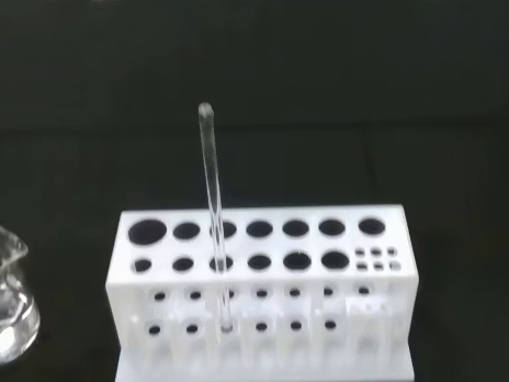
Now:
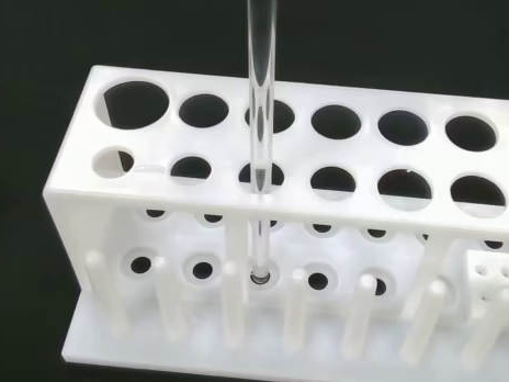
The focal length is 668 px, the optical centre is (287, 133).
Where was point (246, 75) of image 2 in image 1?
[208, 208]
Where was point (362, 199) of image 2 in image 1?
[275, 269]
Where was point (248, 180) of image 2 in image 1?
[214, 266]
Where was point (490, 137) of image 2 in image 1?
[342, 228]
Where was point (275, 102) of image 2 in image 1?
[224, 222]
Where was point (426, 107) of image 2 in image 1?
[307, 215]
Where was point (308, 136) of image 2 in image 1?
[245, 238]
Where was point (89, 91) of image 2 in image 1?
[121, 228]
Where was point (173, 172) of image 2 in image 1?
[174, 267]
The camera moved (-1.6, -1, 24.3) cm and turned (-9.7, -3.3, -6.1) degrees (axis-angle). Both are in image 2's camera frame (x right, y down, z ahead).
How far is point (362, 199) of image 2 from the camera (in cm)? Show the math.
Match in image 1: (275, 269)
Lens distortion: small
Corrected for the turn = (275, 269) rotated by (9.7, 3.3, 6.1) degrees = (305, 154)
Disparity in x = 305 - 362 = -57 px
Pixels from centre = 305 - 287 = 18 px
Depth = (focal length · move right - pixels from centre · move ahead) / disparity = (668 · (-1.6) - 18 · 24.3) / (-57) = (-1068.8 - 437.4) / (-57) = -1506.2 / (-57) = 26.4 cm
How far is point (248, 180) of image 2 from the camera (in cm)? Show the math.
Match in image 1: (214, 266)
Lens distortion: small
Corrected for the turn = (214, 266) rotated by (9.7, 3.3, 6.1) degrees = (246, 145)
Disparity in y = 145 - 180 = -35 px
Pixels from centre = 145 - 133 = 12 px
Depth = (focal length · move down - pixels from centre · move ahead) / disparity = (668 · (-1) - 12 · 24.3) / (-35) = (-668 - 291.6) / (-35) = -959.6 / (-35) = 27.4 cm
